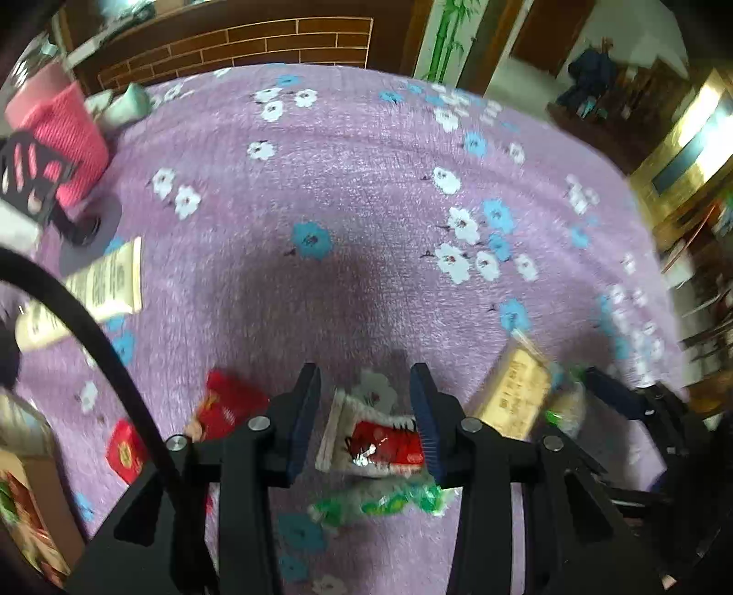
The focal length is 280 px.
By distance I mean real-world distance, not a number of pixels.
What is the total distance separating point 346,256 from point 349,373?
0.064 m

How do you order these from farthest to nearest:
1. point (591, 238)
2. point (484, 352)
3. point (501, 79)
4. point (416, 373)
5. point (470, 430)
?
1. point (501, 79)
2. point (591, 238)
3. point (484, 352)
4. point (416, 373)
5. point (470, 430)

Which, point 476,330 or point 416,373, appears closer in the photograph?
point 416,373

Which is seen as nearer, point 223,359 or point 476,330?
point 223,359

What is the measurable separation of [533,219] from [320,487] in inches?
9.12

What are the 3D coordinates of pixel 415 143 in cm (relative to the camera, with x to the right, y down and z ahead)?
(3.9, -12.1, 19.1)

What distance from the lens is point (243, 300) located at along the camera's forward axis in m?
0.141

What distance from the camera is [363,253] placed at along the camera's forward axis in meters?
0.159

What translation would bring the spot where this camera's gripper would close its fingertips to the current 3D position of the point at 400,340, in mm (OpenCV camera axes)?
(19, -14, 17)

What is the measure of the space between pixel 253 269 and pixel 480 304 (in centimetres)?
13.4

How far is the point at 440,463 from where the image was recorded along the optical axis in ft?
0.222

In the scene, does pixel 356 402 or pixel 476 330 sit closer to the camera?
pixel 356 402

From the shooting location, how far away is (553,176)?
0.696ft

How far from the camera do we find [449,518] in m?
0.115

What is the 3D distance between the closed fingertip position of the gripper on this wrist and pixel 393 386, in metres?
0.019

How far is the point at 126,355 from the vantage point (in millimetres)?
118

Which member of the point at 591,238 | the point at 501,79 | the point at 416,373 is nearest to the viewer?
the point at 416,373

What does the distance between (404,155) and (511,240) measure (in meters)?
0.099

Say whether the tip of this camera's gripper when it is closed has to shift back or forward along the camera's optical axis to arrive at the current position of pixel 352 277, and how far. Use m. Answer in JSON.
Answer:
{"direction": "forward", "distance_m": 0.023}

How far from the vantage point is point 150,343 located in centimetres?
12.3

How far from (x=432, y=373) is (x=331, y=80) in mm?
261

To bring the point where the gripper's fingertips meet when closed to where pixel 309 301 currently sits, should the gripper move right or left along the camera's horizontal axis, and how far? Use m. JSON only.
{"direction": "left", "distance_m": 0.029}

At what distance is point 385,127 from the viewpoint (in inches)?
7.58

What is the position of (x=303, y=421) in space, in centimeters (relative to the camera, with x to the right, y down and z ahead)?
(-2.0, 4.0, 8.5)

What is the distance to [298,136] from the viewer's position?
180mm

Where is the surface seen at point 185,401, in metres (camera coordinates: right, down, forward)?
(-0.093, 0.052, 0.118)

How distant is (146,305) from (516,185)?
28.2cm
